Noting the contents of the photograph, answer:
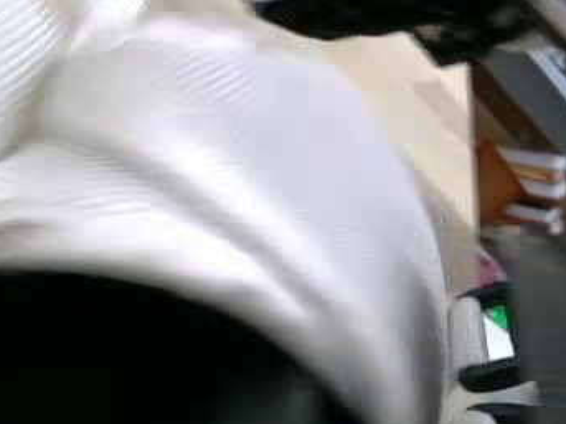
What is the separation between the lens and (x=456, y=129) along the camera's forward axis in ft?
1.402

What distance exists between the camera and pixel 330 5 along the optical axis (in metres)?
0.181

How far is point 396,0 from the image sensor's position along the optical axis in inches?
7.43

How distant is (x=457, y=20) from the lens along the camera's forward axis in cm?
20.8

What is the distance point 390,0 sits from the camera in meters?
0.188

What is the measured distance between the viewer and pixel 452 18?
20.6cm

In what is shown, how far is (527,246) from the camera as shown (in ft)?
0.246
